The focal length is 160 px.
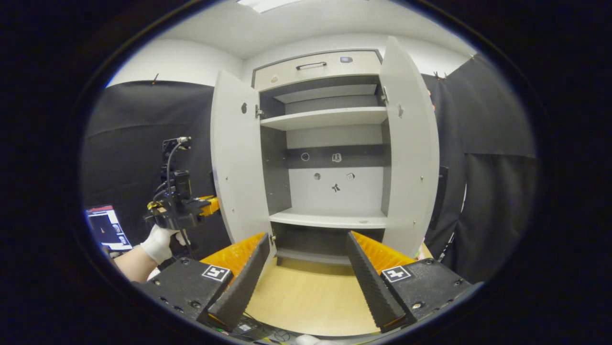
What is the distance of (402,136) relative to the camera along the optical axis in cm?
31.1

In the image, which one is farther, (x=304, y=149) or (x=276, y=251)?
(x=304, y=149)

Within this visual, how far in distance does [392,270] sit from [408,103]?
31.8 cm

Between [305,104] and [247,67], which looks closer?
[305,104]

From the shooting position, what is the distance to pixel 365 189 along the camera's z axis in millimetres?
797

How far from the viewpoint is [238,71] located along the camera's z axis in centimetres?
142.4

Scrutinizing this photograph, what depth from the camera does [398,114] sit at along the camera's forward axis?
1.009ft

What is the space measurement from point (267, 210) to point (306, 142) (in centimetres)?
46.5

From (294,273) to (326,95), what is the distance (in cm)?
101.8

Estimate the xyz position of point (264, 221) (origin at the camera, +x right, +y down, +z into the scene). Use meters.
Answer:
(-0.178, 0.210, 0.586)

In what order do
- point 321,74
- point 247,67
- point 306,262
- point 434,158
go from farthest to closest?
point 247,67, point 306,262, point 321,74, point 434,158

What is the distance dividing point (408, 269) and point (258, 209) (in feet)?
1.821

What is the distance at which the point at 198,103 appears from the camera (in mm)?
812

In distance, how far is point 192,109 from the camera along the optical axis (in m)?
0.783

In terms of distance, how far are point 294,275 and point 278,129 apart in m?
0.837

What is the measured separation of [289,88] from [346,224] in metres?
0.651

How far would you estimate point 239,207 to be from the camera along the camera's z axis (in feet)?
1.422

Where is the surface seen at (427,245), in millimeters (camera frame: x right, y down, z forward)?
(1026, 672, 881)

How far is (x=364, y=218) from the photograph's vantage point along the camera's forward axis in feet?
1.990

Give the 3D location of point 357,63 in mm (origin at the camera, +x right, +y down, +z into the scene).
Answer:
(180, -460, 390)

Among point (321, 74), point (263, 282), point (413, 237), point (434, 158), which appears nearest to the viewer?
point (434, 158)

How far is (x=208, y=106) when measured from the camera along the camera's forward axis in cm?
88.5

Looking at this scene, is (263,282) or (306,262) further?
(306,262)
